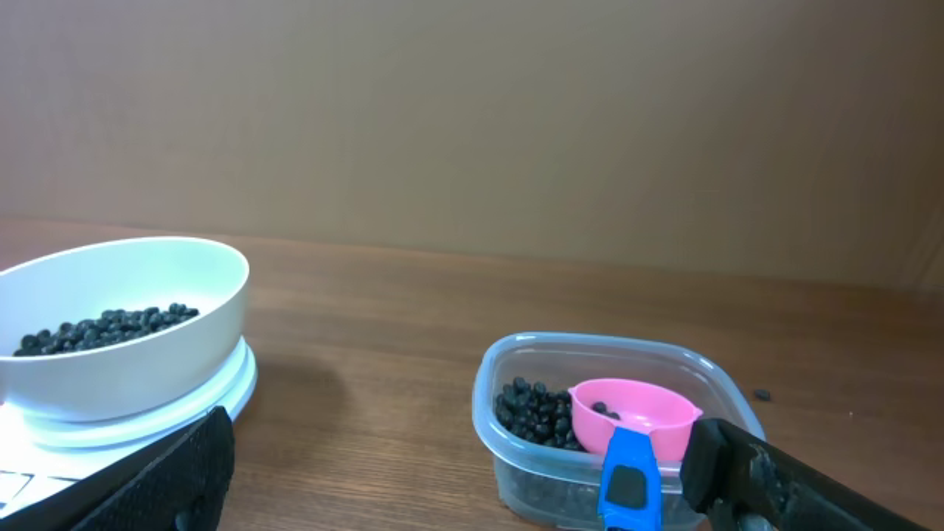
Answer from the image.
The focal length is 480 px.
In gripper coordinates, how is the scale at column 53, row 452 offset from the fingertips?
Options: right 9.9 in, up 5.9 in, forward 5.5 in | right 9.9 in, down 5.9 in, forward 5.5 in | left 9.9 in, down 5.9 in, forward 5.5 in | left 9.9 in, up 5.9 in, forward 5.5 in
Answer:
left 9.9 in, down 5.9 in, forward 5.5 in
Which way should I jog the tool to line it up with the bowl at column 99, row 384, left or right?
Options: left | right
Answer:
left
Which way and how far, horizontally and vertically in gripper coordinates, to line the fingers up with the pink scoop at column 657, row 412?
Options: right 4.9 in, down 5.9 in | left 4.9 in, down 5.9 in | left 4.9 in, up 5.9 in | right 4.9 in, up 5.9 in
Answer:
right 4.9 in, down 5.9 in
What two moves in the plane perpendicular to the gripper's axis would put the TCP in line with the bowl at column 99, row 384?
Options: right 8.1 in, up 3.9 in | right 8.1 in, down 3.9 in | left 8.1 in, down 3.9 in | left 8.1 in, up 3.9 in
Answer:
left 8.1 in, down 3.9 in
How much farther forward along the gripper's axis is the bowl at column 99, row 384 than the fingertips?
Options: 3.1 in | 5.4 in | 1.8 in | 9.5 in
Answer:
5.4 in
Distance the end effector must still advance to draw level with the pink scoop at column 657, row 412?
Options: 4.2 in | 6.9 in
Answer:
6.9 in
